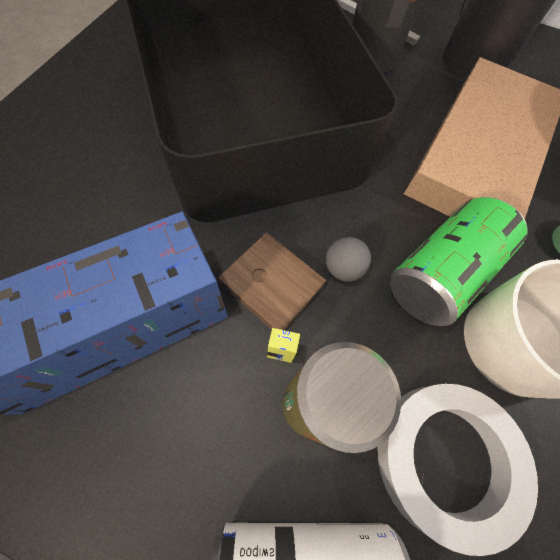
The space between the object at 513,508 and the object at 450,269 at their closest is 5 cm.
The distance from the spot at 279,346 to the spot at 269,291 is 7 cm.
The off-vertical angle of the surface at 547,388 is 2 degrees.
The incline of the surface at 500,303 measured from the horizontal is 89 degrees.
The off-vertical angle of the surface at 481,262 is 67 degrees.
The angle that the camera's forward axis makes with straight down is 23 degrees.
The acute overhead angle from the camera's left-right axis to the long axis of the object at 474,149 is 59 degrees.
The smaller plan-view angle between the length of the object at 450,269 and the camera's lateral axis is 43 degrees.
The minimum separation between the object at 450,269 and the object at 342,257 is 2 cm.
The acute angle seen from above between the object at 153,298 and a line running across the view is 28 degrees.
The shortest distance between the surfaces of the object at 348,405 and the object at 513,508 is 3 cm.
